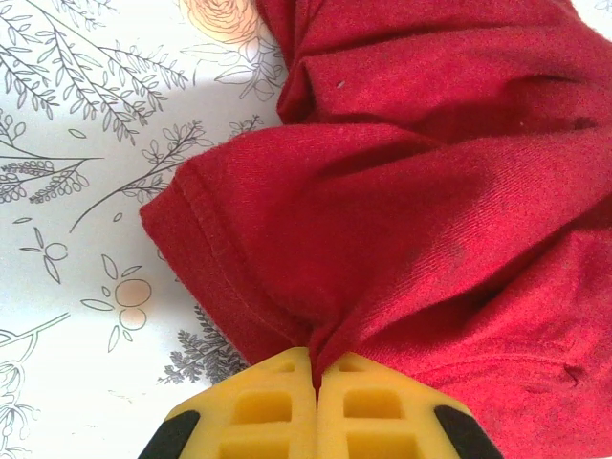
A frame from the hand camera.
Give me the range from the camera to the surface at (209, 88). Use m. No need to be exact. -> 0.16m
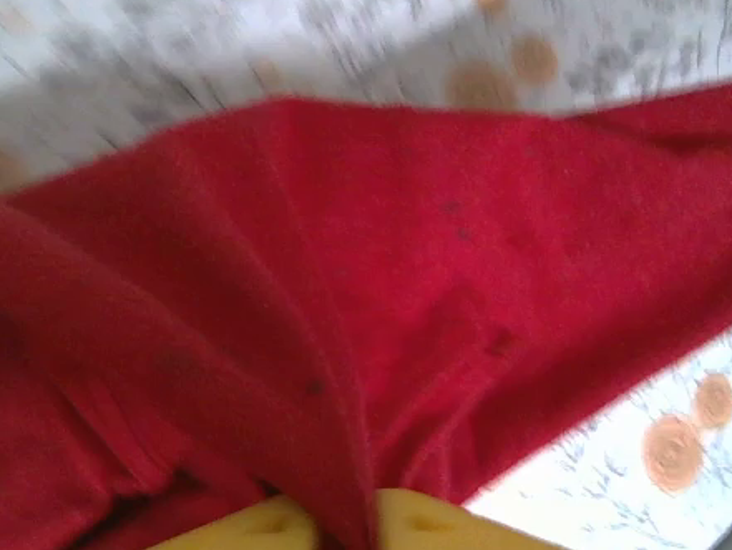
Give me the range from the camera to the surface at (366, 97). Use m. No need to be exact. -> 0.29m
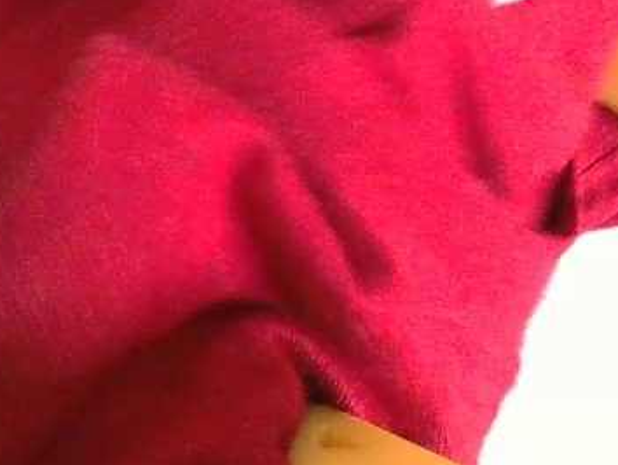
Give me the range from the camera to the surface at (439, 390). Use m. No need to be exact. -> 0.09m
